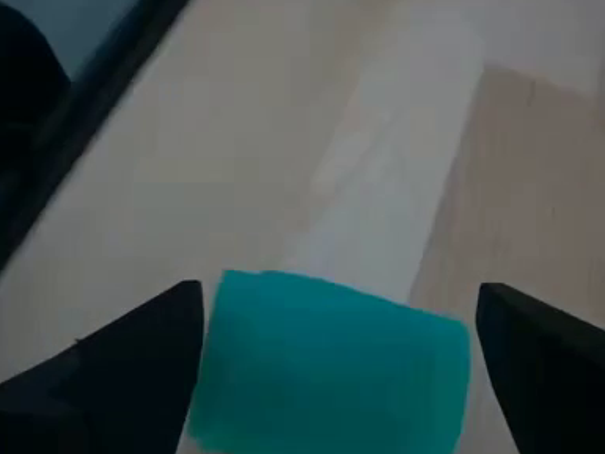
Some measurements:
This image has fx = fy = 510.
depth reading for the spot at pixel 294,95:
19 centimetres
closest between the spot at pixel 522,91 and the spot at pixel 74,197:
the spot at pixel 74,197
the spot at pixel 575,395 depth estimate:
7 centimetres
the spot at pixel 508,388 depth:
9 centimetres
the spot at pixel 216,33 ↔ the spot at pixel 575,395 distance:
17 centimetres
